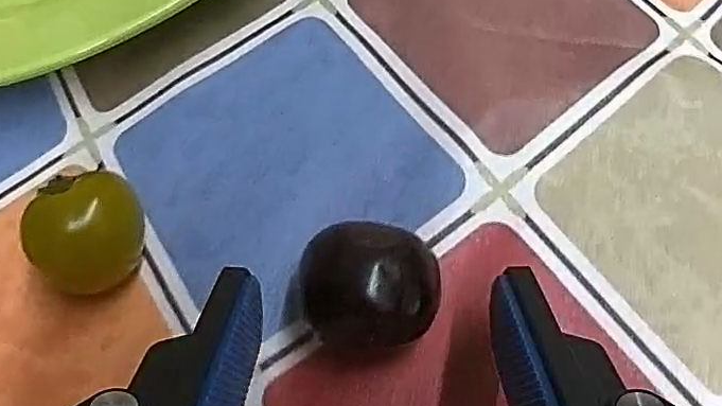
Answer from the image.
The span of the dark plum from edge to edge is 2.8 centimetres.
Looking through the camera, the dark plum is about 11.7 centimetres away.
